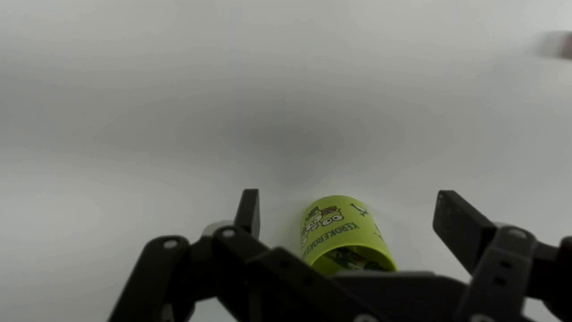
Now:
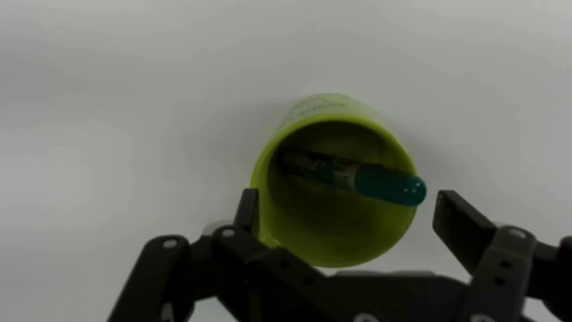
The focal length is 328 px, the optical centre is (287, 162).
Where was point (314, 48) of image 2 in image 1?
[328, 169]
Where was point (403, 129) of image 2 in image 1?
[385, 216]
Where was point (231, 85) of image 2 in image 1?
[271, 192]
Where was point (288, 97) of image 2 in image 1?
[310, 198]
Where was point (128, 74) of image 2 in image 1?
[198, 185]
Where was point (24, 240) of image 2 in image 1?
[105, 297]
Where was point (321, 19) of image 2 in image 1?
[333, 154]
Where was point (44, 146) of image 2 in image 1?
[129, 232]
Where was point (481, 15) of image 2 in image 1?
[432, 152]
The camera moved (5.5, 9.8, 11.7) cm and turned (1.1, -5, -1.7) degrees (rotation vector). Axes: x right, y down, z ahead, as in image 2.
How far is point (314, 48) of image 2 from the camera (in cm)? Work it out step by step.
Match in image 1: (328, 169)
Lens distortion: small
Without the rotation = (328, 169) rotated by (-1.1, 5, 1.7) degrees = (357, 177)
Shift in y = 177 − 48 = 129 px
Pixels from centre = 177 − 162 = 15 px
Depth = (focal length × move down − pixels from centre × move ahead) / shift = (328 × 9.8 − 15 × 11.7) / 129 = (3214.4 − 175.5) / 129 = 3038.9 / 129 = 23.6 cm
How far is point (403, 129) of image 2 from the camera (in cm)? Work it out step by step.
Match in image 1: (385, 216)
Lens distortion: small
Without the rotation = (385, 216) rotated by (-1.1, 5, 1.7) degrees = (416, 228)
Shift in y = 228 − 129 = 99 px
Pixels from centre = 228 − 162 = 66 px
Depth = (focal length × move down − pixels from centre × move ahead) / shift = (328 × 9.8 − 66 × 11.7) / 99 = (3214.4 − 772.2) / 99 = 2442.2 / 99 = 24.7 cm
